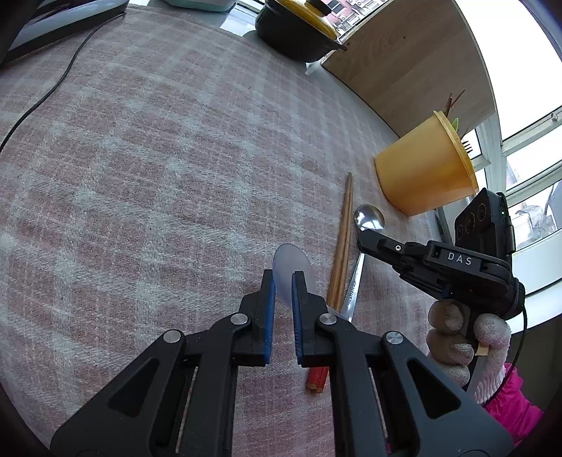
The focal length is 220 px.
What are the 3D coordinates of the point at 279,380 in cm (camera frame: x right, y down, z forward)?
(-0.1, 10.2, 11.2)

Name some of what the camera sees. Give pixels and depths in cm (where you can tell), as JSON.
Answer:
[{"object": "chopsticks", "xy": [340, 246], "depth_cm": 18.6}, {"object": "yellow tub", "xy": [422, 169], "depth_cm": 24.1}, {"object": "plastic spoon", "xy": [292, 267]}]

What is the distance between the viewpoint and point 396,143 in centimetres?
28.9

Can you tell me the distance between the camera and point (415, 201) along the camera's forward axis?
286mm

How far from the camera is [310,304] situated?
3.44 inches

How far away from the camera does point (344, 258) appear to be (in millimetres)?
182

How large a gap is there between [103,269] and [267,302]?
0.272 feet

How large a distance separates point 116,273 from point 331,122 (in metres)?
0.295

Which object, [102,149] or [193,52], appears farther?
[193,52]

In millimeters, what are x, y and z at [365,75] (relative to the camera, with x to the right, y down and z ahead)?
(199, -351, 404)

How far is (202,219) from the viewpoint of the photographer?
0.122m

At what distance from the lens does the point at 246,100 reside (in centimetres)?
18.3

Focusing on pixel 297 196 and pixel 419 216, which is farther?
pixel 419 216

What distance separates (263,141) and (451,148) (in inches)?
9.07

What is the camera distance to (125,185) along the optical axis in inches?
3.85

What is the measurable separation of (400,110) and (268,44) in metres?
0.418

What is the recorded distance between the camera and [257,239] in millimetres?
141

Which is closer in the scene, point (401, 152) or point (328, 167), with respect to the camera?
point (328, 167)
